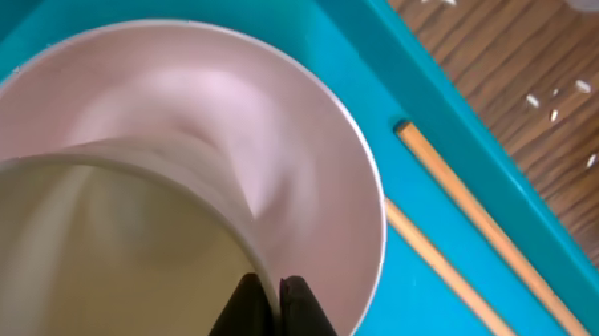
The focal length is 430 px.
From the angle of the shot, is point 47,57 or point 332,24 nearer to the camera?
point 47,57

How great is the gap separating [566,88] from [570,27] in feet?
0.08

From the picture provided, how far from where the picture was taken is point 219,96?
147 millimetres

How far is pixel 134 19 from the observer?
0.476 ft

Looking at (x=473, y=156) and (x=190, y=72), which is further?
(x=473, y=156)

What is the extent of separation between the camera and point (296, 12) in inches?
5.98

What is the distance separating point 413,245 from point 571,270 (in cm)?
6.6

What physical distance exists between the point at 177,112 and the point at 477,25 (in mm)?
119

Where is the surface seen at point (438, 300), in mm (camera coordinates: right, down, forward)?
(60, 57, 193)

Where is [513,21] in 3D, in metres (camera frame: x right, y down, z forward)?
(0.083, -0.057, 0.169)

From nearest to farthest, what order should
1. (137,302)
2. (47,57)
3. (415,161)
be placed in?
(47,57), (137,302), (415,161)

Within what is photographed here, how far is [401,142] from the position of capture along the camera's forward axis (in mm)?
172

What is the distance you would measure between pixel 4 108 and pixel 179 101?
53 millimetres

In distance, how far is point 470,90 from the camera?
174mm

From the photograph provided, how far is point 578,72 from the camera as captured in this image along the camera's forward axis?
17.9cm

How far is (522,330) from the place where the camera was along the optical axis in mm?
203

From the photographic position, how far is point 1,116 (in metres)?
0.11

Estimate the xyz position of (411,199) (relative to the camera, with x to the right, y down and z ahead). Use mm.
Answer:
(45, 13, 179)

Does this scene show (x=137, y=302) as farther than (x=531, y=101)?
No

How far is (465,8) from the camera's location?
165 mm

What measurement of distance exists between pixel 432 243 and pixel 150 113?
12.4 cm

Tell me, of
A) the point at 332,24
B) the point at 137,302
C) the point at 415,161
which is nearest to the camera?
the point at 137,302

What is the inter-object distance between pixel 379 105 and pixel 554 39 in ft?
0.25
